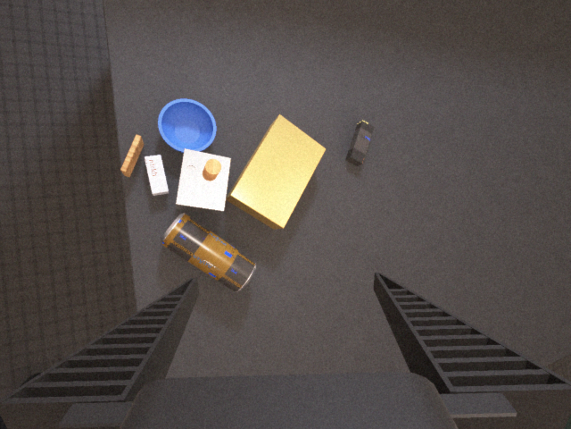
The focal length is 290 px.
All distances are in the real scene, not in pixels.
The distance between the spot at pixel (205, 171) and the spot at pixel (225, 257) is 0.123 m.
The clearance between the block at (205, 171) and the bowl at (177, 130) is 0.005 m.
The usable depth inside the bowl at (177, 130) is 0.025 m.
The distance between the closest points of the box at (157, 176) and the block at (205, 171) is 0.013 m.
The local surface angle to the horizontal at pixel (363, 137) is 1°.
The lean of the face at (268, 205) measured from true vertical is 90°.
